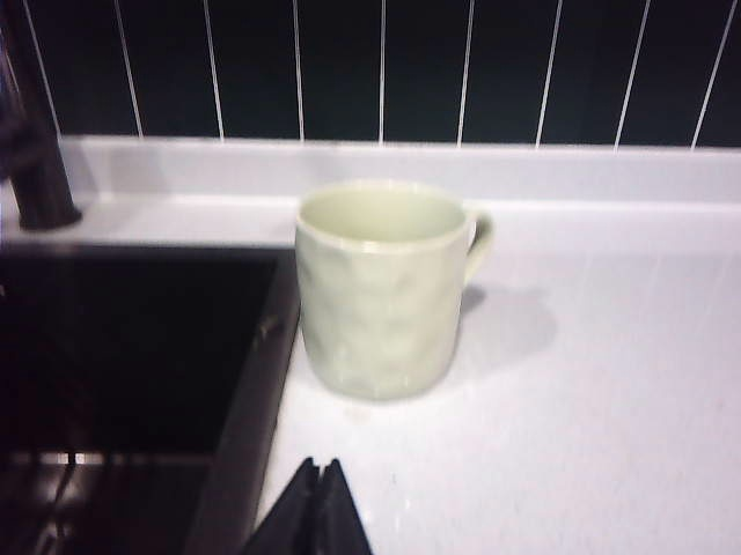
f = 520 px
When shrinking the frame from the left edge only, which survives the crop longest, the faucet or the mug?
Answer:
The mug
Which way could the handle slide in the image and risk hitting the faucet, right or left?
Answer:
Left
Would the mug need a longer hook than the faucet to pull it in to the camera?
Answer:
No
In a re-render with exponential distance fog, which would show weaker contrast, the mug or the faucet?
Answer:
The faucet
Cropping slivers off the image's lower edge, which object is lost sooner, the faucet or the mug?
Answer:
The mug
